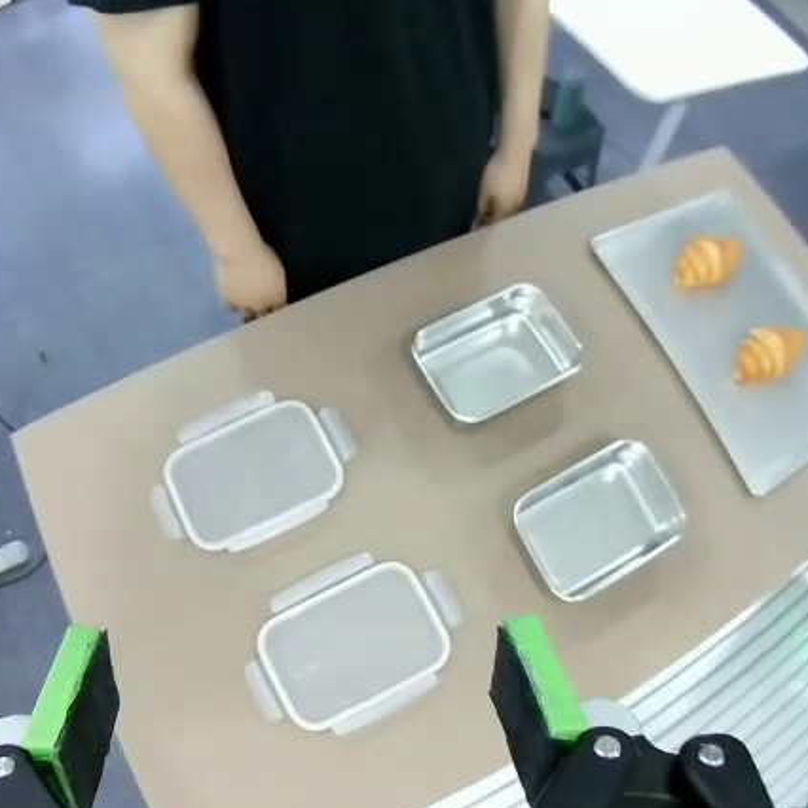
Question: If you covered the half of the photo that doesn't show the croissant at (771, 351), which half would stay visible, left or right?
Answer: right

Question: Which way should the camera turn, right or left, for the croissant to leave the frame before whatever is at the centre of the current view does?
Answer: left

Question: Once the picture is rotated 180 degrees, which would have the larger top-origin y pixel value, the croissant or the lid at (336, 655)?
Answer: the croissant

